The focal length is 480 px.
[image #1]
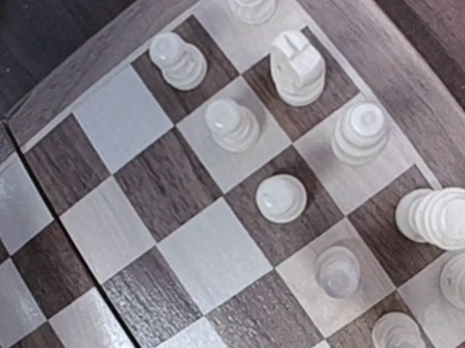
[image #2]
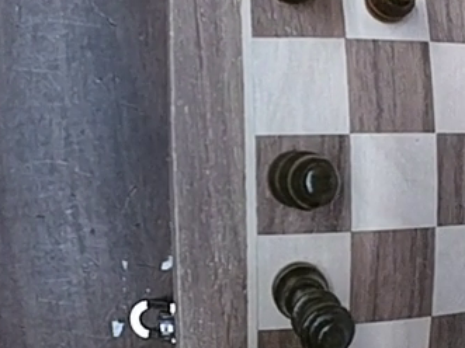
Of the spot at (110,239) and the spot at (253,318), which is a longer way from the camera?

the spot at (110,239)

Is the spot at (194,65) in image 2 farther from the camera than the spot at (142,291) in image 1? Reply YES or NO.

NO

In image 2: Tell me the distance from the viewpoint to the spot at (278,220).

0.145 m

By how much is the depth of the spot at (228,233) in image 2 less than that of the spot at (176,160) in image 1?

0.024 m

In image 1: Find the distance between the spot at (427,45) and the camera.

0.178 m

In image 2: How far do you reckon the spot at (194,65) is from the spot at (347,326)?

0.088 m

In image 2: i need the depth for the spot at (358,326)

0.146 m

